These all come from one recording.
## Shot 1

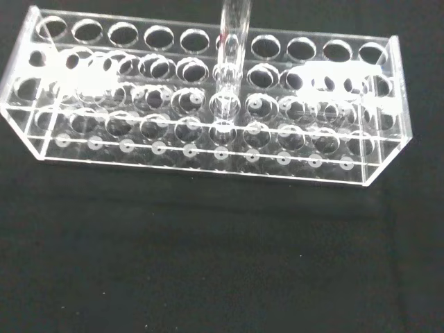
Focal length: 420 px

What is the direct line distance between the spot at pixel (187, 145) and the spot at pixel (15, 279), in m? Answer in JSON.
{"result_m": 0.145}
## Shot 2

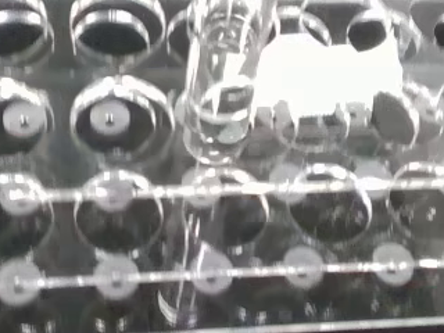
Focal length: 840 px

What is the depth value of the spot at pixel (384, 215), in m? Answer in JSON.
{"result_m": 0.235}
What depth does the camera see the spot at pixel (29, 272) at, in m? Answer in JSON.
{"result_m": 0.212}
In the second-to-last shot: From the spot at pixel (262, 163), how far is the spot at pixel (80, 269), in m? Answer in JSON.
{"result_m": 0.148}
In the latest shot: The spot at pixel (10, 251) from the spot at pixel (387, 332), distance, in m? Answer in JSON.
{"result_m": 0.097}
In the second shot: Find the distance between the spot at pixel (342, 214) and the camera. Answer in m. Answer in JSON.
{"result_m": 0.233}
